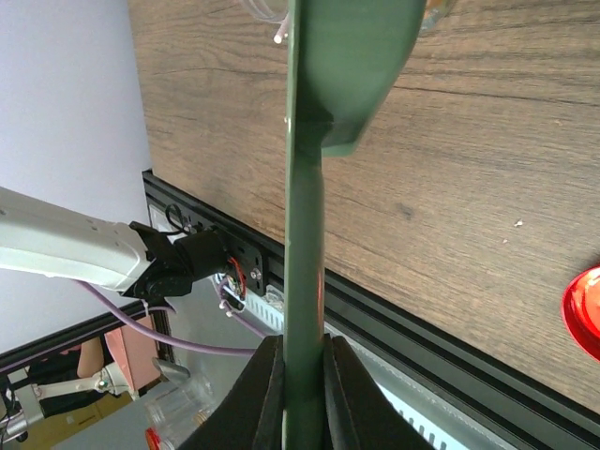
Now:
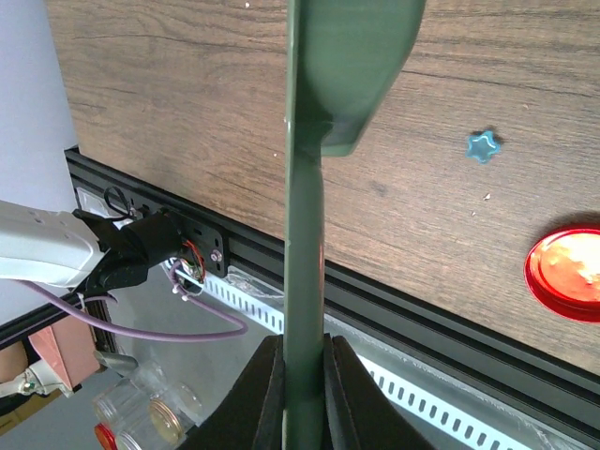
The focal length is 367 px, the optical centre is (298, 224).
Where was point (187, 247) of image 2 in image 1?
[232, 264]
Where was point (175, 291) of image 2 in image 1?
[222, 306]
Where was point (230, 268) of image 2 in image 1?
[268, 287]
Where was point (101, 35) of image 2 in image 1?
[172, 70]
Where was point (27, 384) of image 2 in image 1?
[102, 382]
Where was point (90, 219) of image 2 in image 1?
[144, 231]
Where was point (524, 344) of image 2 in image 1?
[571, 400]
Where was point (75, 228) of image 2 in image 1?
[127, 237]
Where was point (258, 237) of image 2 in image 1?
hidden
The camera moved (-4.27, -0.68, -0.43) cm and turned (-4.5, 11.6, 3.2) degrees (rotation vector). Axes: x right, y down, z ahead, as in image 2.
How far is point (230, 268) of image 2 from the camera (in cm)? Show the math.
Match in image 1: (268, 287)
Lens distortion: small
With the camera's turn undone = (268, 287) rotated by (4.5, -11.6, -3.2) degrees = (195, 263)
Parallax in x = 195 − 230 = -35 px
Pixels from centre = 195 − 298 = -103 px
Depth = (focal length × move right − pixels from centre × move ahead) ÷ parallax = (367 × (-4.27) − (-103) × (-0.43)) ÷ (-35) = (-1567.09 − 44.29) ÷ (-35) = -1611.38 ÷ (-35) = 46.0 cm
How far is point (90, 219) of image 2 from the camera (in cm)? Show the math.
Match in image 1: (144, 231)
Lens distortion: small
With the camera's turn undone = (144, 231) rotated by (4.5, -11.6, -3.2) degrees = (47, 213)
Parallax in x = 47 − 90 = -43 px
Pixels from centre = 47 − 298 = -251 px
Depth = (focal length × move right − pixels from centre × move ahead) ÷ parallax = (367 × (-4.27) − (-251) × (-0.43)) ÷ (-43) = (-1567.09 − 107.93) ÷ (-43) = -1675.02 ÷ (-43) = 39.0 cm
